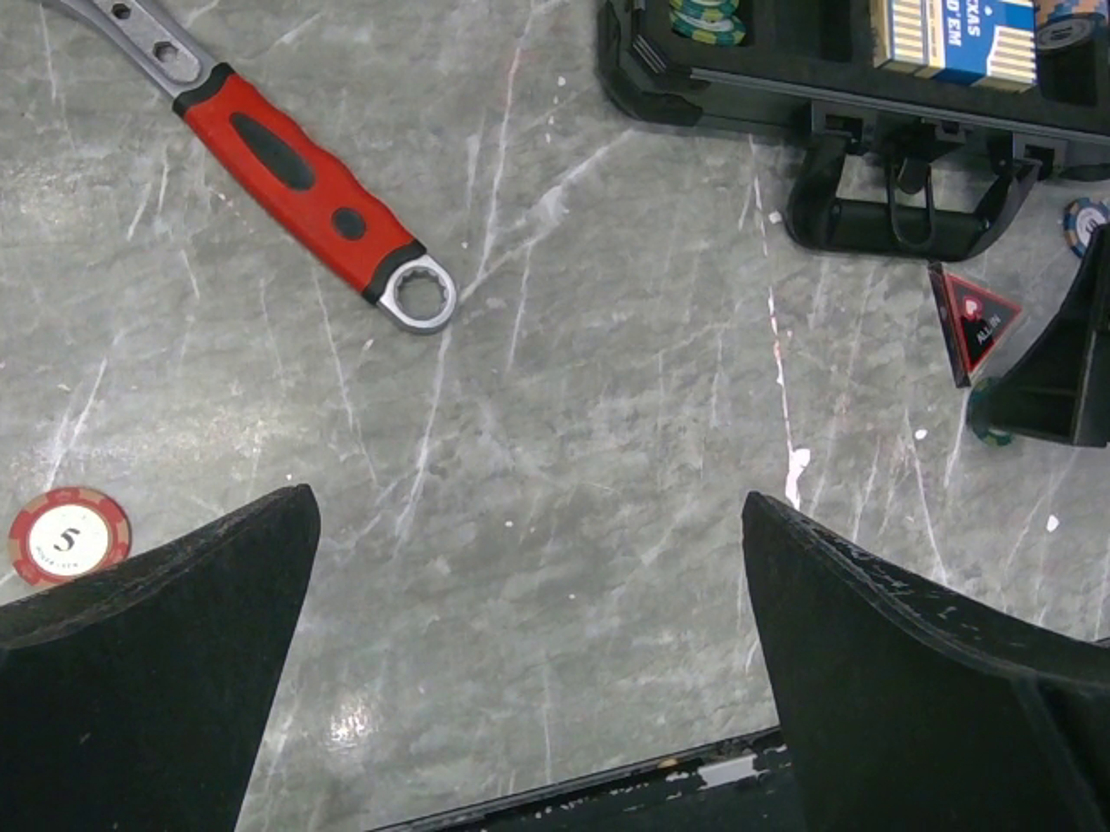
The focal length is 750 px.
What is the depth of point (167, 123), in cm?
30.0
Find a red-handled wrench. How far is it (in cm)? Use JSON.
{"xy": [285, 169], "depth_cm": 29.8}
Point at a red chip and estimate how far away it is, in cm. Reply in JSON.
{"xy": [70, 527], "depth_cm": 27.9}
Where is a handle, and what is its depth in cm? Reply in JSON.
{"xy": [836, 224], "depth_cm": 37.1}
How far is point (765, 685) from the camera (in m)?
0.367
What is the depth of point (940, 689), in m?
0.074
